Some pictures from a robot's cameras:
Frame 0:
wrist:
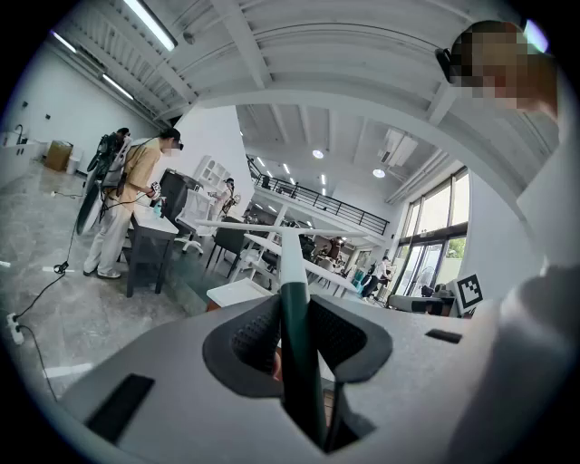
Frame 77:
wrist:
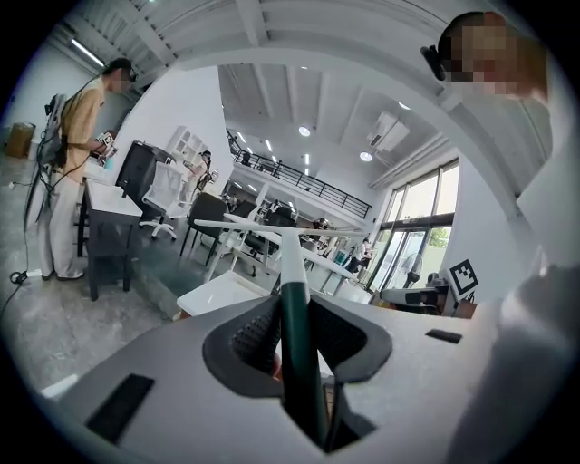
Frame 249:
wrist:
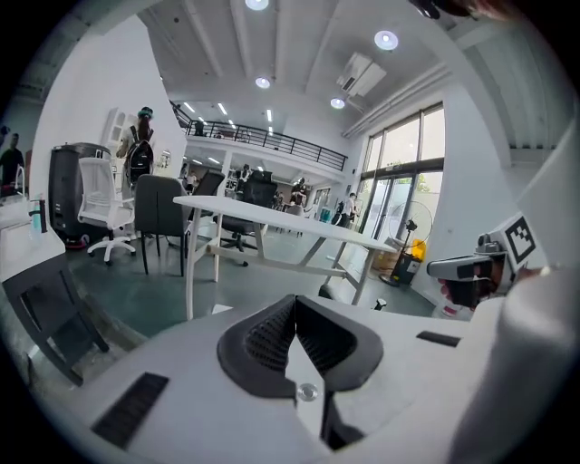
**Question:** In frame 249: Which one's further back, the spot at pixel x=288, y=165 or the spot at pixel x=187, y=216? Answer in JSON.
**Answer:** {"estimate": "spot at pixel x=288, y=165"}

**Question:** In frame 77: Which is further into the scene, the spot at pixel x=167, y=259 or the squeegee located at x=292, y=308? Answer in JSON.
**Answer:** {"estimate": "spot at pixel x=167, y=259"}

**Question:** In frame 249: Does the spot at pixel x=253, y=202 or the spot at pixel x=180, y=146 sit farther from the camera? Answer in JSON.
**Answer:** {"estimate": "spot at pixel x=180, y=146"}

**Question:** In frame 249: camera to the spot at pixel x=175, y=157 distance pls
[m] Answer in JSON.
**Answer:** {"estimate_m": 2.97}

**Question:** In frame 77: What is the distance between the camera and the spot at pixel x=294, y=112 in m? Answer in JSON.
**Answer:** {"estimate_m": 5.10}

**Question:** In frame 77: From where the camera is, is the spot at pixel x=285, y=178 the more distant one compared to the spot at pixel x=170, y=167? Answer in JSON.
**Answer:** {"estimate": true}

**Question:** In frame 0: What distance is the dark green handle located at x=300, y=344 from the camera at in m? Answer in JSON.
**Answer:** {"estimate_m": 0.07}

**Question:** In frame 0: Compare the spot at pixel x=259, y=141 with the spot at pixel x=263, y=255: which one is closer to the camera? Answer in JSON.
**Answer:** {"estimate": "spot at pixel x=263, y=255"}

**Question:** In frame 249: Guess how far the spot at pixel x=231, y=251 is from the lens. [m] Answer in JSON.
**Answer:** {"estimate_m": 0.82}

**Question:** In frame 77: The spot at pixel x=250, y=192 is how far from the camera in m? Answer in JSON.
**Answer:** {"estimate_m": 7.23}

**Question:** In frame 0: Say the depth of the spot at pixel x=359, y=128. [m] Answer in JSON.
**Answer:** {"estimate_m": 4.38}

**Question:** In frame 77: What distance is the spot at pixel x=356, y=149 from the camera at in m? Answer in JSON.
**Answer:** {"estimate_m": 5.57}

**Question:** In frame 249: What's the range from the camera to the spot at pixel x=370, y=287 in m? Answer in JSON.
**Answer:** {"estimate_m": 1.77}

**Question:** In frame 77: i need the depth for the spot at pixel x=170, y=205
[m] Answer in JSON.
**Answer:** {"estimate_m": 1.25}

